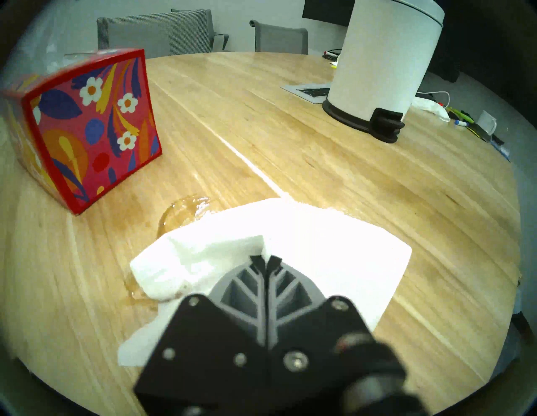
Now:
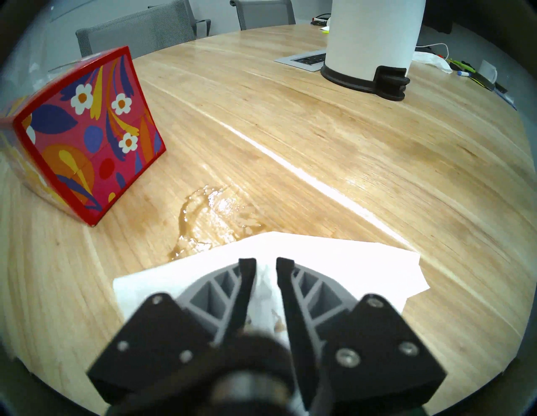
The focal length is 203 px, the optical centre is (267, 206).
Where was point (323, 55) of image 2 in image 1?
[327, 90]
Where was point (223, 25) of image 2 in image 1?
[239, 43]
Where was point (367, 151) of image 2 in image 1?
[352, 186]
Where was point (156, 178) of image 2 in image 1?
[147, 179]
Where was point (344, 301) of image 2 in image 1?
on the gripper
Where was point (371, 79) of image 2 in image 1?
[368, 119]
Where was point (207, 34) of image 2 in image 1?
[223, 49]
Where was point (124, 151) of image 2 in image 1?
[121, 148]
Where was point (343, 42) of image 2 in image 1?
[347, 80]
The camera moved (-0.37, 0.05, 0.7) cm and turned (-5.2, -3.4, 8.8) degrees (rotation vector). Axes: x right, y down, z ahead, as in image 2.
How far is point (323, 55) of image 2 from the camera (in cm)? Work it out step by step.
Match in image 1: (327, 90)
Lens distortion: too large to triangulate
Depth ≈ 50.2 cm
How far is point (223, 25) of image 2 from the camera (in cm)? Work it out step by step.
Match in image 1: (239, 43)
Lens distortion: too large to triangulate
Depth ≈ 170.5 cm
